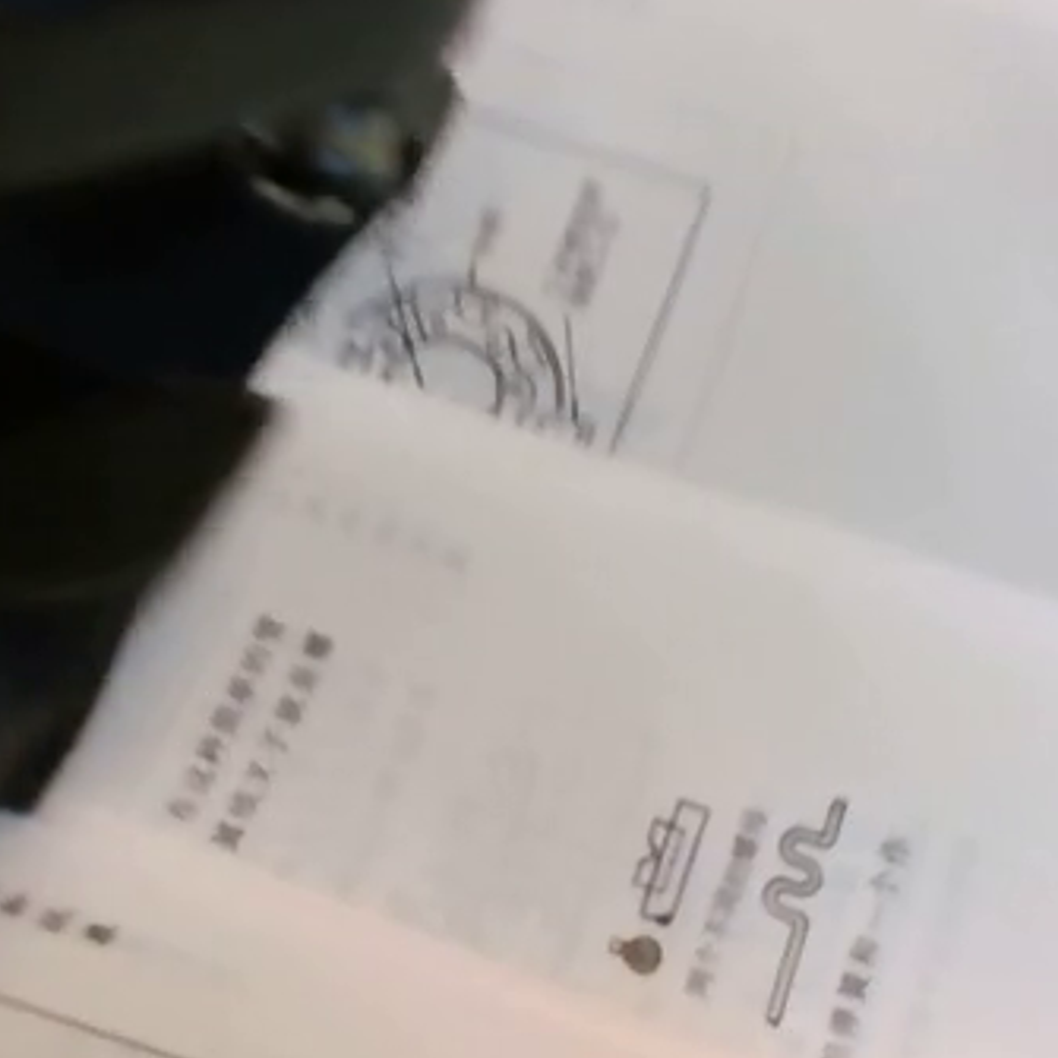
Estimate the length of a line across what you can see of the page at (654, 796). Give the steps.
Real span ≈ 6.0 cm
Endpoints: (583, 993), (757, 512)
Span in the image = √((757 − 583)² + (993 − 512)²) = 512 px
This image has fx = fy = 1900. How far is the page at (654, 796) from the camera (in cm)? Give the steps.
Depth = focal length × real span ÷ span in the image = 1900 × 6.0 ÷ 512 = 22.3 cm
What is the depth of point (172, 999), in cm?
20.3
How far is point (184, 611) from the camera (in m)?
0.217
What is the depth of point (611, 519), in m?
0.225
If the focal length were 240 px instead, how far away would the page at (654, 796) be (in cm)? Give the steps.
Depth = focal length × real span ÷ span in the image = 240 × 6.0 ÷ 512 = 2.8 cm
